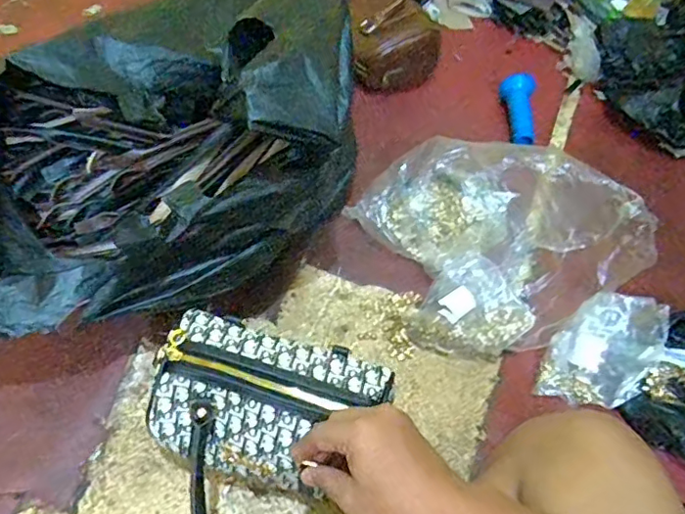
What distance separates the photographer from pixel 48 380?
60.4cm

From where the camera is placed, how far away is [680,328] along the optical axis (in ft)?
2.146

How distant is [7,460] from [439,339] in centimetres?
48.4

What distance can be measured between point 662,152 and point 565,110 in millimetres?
189

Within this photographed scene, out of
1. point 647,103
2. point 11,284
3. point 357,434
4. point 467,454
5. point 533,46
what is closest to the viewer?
point 357,434

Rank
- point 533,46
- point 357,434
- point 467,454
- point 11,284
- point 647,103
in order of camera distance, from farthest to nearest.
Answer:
point 533,46 > point 647,103 > point 467,454 > point 11,284 > point 357,434

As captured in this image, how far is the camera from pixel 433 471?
1.261ft

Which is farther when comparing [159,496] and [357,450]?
[159,496]

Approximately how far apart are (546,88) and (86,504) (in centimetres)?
112.5

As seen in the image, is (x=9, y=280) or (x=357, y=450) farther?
(x=9, y=280)

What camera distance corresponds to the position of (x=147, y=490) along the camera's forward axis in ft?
1.798

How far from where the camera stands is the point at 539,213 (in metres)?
0.742

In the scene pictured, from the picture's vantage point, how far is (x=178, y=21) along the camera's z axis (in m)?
1.088

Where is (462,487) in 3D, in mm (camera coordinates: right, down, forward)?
(83, 160, 385)

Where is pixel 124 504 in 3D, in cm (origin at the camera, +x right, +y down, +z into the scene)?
(-21.7, 24.6, 53.8)

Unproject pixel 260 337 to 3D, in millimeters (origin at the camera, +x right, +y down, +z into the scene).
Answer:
(-75, 74, 503)

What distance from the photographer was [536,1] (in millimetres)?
1170

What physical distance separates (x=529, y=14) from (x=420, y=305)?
2.630ft

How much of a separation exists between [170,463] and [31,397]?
17.5 centimetres

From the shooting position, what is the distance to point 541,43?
116.4cm

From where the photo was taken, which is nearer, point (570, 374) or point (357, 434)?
point (357, 434)

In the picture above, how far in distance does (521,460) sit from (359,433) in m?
0.162

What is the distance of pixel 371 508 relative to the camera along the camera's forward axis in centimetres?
38.2
